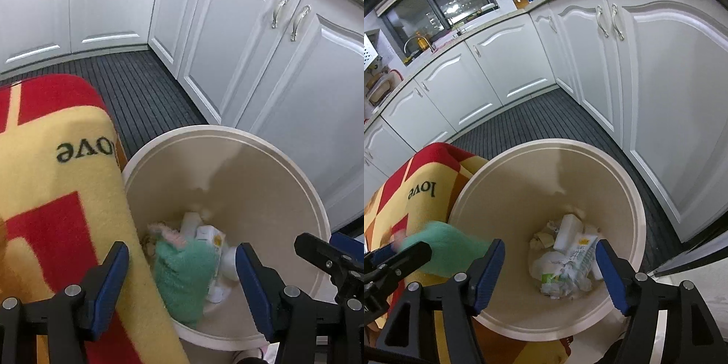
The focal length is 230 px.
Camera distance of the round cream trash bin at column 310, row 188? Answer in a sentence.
The depth is 27 cm.
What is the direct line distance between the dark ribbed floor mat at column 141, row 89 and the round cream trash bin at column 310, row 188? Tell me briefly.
Around 92 cm.
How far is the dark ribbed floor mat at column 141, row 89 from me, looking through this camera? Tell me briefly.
About 99 cm.
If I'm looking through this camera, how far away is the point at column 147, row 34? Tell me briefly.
About 113 cm.
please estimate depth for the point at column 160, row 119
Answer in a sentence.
It's roughly 91 cm from the lens.
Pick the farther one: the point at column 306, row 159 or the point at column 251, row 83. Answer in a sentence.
The point at column 251, row 83 is further away.
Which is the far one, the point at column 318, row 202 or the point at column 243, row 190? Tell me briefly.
Probably the point at column 243, row 190.
